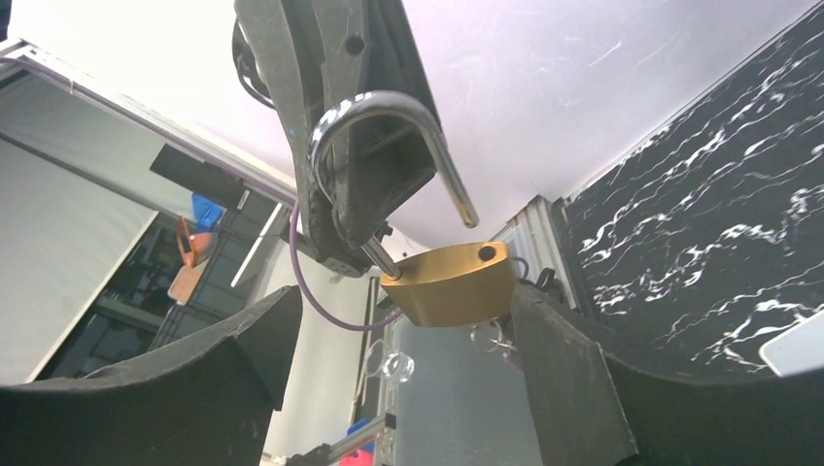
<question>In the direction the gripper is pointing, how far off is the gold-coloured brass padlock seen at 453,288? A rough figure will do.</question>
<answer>1 cm</answer>
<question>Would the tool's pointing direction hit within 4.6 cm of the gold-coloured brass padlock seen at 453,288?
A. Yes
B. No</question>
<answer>A. Yes</answer>
